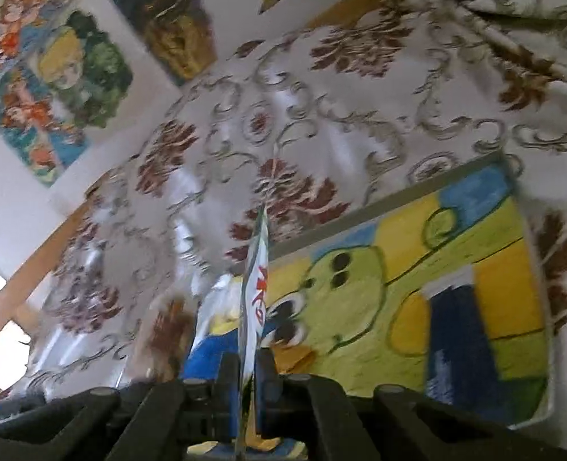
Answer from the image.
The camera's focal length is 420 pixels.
Which would the camera see as farther away: the spot at pixel (384, 341) or the spot at pixel (35, 171)?
the spot at pixel (35, 171)
If I'm looking through this camera, how far away is the spot at pixel (155, 85)? Report lengths in cm. No need to be exact.
around 106 centimeters
Tell me how far into the scene the spot at pixel (407, 314) sits, measured from the camera. Report lengths in cm. No need to be exact.
around 31 centimeters
what's the gap in depth from the spot at pixel (327, 370) to the spot at pixel (19, 256)
Report lengths in cm. No need to be exact.
around 103 centimeters
